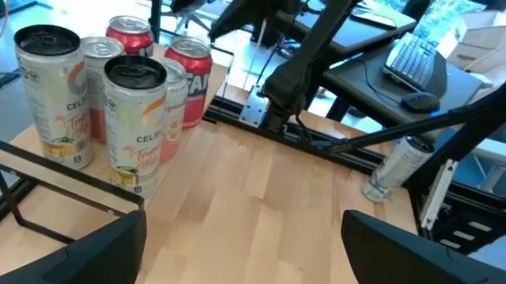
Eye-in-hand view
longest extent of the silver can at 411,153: 15.7 cm
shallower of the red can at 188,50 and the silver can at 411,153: The red can
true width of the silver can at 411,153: 5.6 cm
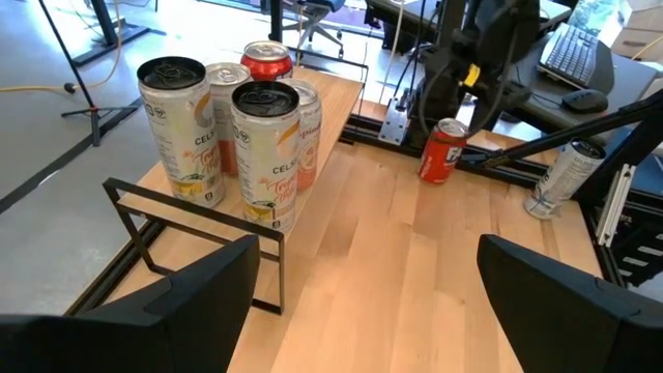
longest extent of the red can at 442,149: 12.5 cm
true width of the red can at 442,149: 6.3 cm
